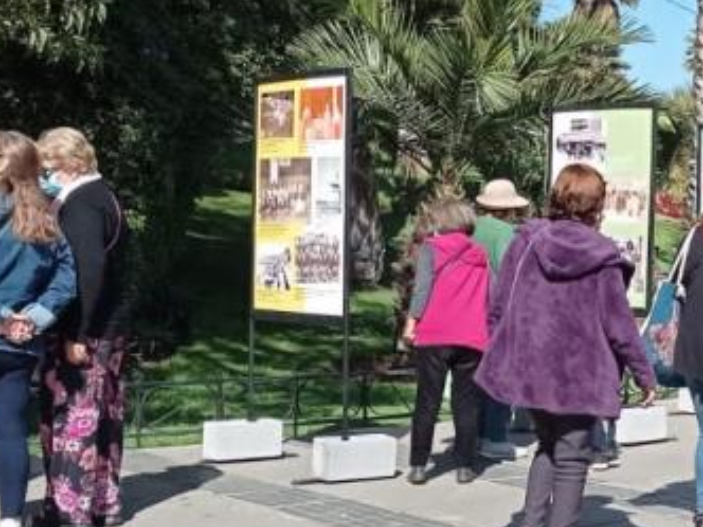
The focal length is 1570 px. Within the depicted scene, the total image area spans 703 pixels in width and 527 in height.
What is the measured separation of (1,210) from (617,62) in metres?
10.3

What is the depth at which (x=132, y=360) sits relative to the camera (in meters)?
15.5

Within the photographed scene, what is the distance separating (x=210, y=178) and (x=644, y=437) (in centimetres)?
1029

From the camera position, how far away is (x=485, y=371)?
21.7 feet

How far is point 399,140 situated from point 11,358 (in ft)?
26.7

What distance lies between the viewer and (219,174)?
73.0 feet

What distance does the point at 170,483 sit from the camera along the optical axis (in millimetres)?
9004

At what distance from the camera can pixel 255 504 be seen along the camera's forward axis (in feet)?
27.3

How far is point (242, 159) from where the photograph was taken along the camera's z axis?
2752 cm

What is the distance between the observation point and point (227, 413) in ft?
43.0

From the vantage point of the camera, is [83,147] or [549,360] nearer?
[549,360]

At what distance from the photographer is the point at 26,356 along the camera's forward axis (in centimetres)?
698

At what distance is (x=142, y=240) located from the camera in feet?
52.9

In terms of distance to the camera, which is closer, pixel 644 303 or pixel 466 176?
pixel 644 303

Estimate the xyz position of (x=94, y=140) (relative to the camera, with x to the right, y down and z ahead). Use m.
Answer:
(-2.30, -1.11, 14.88)

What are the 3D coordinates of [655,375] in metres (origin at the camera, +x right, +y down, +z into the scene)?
(1.43, 0.53, 7.30)

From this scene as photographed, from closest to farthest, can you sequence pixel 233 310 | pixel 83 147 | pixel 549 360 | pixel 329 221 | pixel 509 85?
pixel 549 360 < pixel 83 147 < pixel 329 221 < pixel 509 85 < pixel 233 310

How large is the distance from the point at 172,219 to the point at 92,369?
365 inches

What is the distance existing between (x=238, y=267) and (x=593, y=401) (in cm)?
1947

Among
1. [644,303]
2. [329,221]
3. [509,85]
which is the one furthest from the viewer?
[509,85]

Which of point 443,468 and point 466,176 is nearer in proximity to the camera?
point 443,468

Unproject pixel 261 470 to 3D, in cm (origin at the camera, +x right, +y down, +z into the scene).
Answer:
(-52, 122, 940)

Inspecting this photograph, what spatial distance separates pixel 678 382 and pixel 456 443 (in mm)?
2013
